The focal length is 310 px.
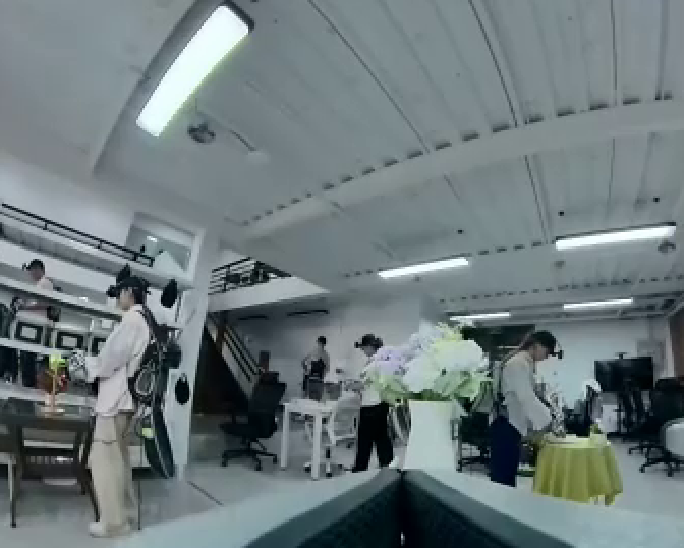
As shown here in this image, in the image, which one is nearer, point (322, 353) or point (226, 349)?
point (322, 353)

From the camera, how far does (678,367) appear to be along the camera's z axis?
10.684 feet

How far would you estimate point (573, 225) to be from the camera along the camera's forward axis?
294.2 cm

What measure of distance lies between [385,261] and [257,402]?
2695 mm

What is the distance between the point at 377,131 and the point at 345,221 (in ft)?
4.74

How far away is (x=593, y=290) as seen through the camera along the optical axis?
13.457 ft

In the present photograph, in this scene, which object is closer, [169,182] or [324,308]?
[169,182]

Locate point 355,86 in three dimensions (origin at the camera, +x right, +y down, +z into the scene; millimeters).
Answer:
(54, -1313, 2043)

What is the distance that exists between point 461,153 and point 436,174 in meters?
0.26

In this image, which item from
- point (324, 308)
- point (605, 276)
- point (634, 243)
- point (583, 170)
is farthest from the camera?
point (324, 308)

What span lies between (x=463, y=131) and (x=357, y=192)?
1.13m

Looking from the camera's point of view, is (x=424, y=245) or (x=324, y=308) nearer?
(x=424, y=245)

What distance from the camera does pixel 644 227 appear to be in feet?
6.82

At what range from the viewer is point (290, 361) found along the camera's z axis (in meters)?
5.31

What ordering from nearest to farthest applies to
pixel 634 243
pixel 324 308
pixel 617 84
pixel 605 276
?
pixel 617 84 → pixel 634 243 → pixel 605 276 → pixel 324 308

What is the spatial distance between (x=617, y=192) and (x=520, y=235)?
1265 millimetres

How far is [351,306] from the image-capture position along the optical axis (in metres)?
5.40

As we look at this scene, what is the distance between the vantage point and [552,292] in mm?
4453

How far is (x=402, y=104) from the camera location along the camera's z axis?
212.7 cm

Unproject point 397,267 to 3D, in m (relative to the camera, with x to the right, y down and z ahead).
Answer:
(0.702, -0.086, 3.867)

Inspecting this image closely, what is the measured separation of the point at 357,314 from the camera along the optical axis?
529.4 centimetres

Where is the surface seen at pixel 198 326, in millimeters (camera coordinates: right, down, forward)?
(-1738, 597, 3615)

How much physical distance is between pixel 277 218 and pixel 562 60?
124.02 inches
